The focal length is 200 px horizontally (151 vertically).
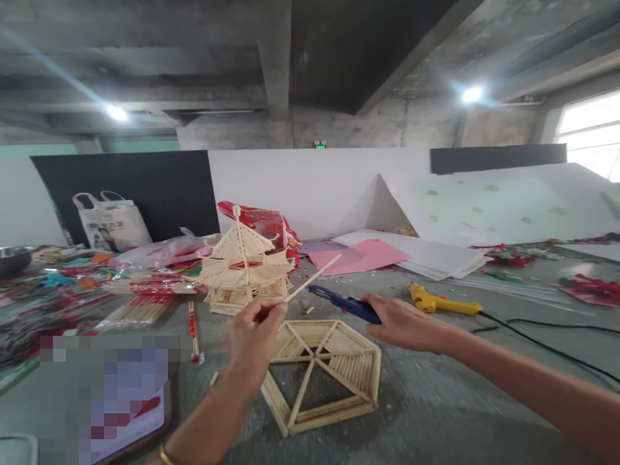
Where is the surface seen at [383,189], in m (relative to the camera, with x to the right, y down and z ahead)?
(0.373, -0.290, 1.055)

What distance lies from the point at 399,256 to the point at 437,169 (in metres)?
0.81

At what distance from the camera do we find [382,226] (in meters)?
1.08

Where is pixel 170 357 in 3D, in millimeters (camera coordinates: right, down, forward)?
(-224, 266, 318)

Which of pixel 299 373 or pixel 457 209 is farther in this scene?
pixel 457 209

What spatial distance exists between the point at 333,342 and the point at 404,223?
0.85 meters

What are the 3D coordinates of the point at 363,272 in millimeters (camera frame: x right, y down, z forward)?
(158, 160, 619)

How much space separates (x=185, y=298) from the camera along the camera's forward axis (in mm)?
491

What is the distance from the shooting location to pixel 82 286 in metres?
0.57

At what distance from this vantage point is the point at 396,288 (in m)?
0.52

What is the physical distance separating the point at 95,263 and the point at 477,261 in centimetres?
133.5

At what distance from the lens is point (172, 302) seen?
47.4cm

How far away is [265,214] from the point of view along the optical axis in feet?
2.82

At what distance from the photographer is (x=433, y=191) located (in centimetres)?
102.5

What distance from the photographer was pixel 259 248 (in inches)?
16.75

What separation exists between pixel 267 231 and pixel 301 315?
1.393 ft

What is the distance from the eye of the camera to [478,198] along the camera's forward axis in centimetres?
102.4

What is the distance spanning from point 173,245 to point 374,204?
959 mm

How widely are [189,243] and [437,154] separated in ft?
4.41
